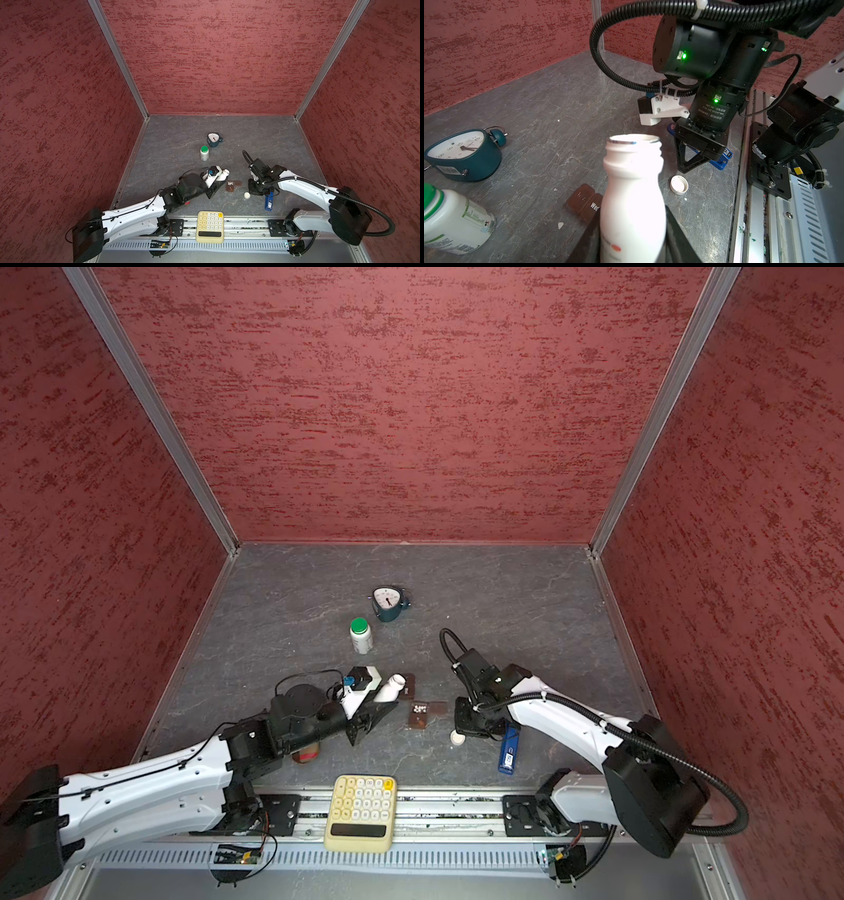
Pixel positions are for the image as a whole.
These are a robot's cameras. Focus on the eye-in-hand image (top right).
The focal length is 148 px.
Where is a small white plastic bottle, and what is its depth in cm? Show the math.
Location: (633, 182)
Edges: (602, 198), (663, 198)
Span in pixels = 663 - 602 = 61 px
True span ~ 2.9 cm
Distance from the camera = focal length * true span / span in pixels = 148 * 2.9 / 61 = 7.0 cm
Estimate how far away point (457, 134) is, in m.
0.280
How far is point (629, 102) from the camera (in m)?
0.460
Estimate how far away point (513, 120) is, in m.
0.384
